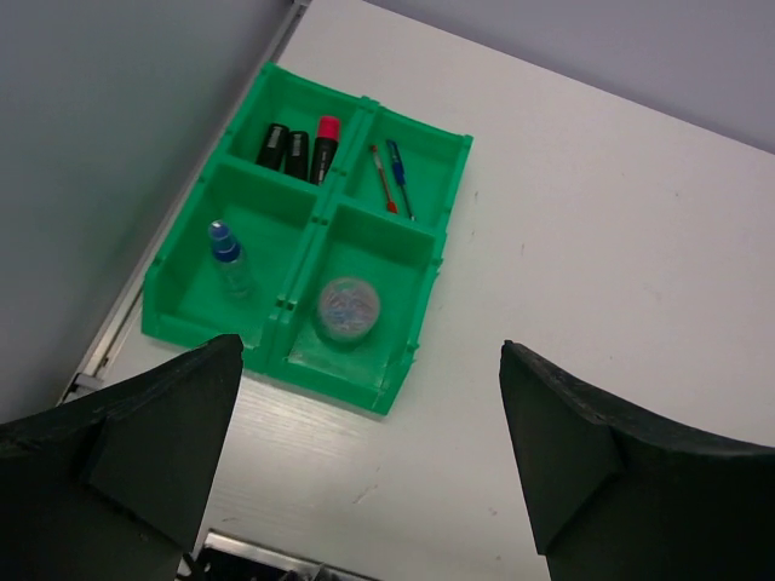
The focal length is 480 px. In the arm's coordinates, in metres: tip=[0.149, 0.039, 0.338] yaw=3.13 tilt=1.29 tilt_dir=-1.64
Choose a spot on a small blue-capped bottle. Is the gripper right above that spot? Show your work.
Small blue-capped bottle: at (227, 248)
Spot straight below the gripper: (315, 447)
Gap right in the picture ≈ -0.087 m
Gap up in the picture ≈ 0.141 m
Picture right, in the arm's axes = (cos(yaw), sin(yaw)) = (cos(3.13), sin(3.13)) = (-1.000, 0.012)
Picture up, in the arm's axes = (-sin(yaw), cos(yaw)) = (-0.012, -1.000)
Move = gap right × picture right + gap up × picture up = -0.087 × (-1.000, 0.012) + 0.141 × (-0.012, -1.000) = (0.085, -0.142) m
New position = tip + move = (0.149, 0.039) + (0.085, -0.142) = (0.234, -0.103) m
Distance to move = √(0.085² + (-0.142)²) = 0.165 m
Lined up (within 0.02 m)? 0.165 ≥ 0.02, so no
